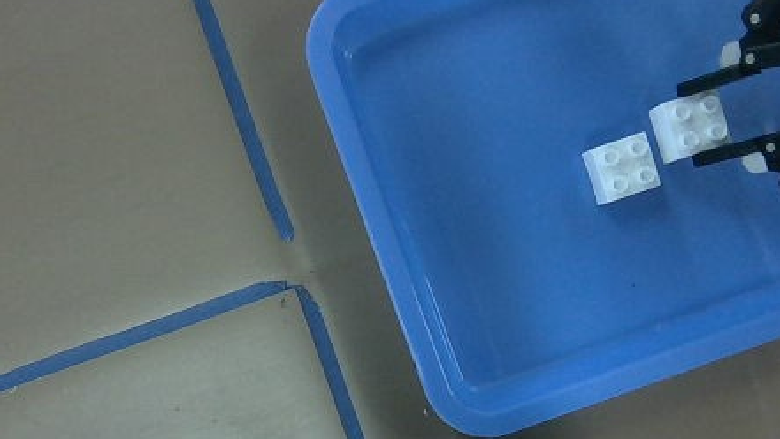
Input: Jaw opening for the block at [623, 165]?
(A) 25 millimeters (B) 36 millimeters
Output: (B) 36 millimeters
